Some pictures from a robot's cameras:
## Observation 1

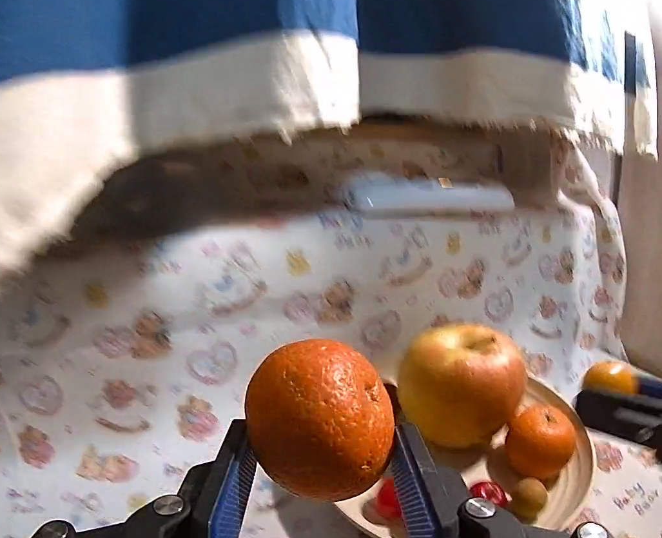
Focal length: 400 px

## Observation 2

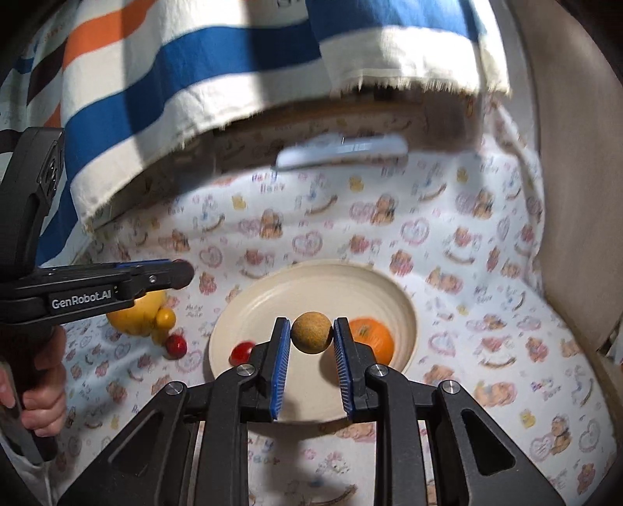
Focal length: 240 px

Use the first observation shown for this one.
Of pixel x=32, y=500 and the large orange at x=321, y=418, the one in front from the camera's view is the large orange at x=321, y=418.
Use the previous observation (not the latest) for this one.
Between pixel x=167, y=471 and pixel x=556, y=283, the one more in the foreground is pixel x=167, y=471.
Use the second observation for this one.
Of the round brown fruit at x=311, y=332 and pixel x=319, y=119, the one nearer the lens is the round brown fruit at x=311, y=332.
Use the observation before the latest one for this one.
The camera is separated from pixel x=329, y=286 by 281 mm.
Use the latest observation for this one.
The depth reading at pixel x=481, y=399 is 138 mm.
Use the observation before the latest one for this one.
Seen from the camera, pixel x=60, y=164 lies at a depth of 114 mm.
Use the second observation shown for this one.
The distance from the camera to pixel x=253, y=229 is 281 mm.
